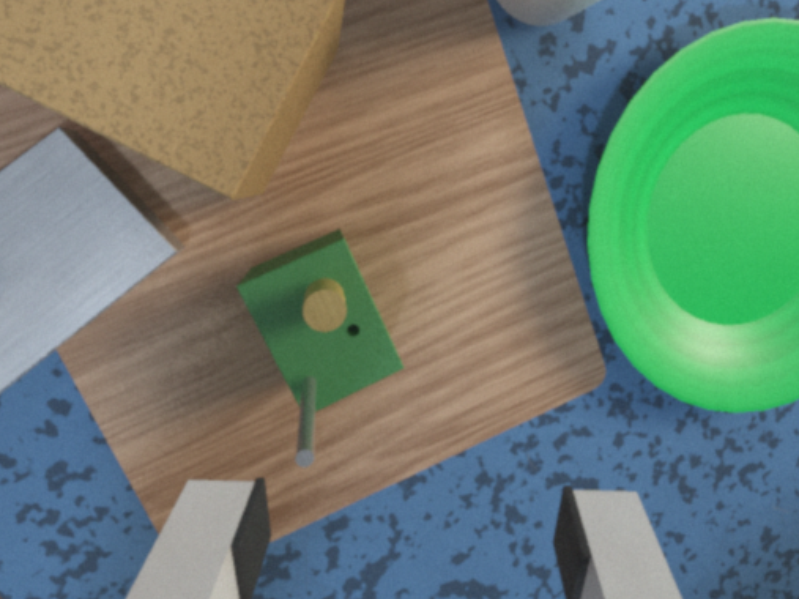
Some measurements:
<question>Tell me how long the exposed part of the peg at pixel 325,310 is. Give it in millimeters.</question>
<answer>25</answer>
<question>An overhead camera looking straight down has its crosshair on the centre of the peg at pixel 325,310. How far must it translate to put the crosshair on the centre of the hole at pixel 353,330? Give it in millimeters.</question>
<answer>19</answer>
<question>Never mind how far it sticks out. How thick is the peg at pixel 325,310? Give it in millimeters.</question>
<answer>16</answer>
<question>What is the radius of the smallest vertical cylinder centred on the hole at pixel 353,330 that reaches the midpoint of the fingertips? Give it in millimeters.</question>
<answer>11</answer>
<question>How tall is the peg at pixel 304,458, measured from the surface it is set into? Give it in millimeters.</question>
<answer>66</answer>
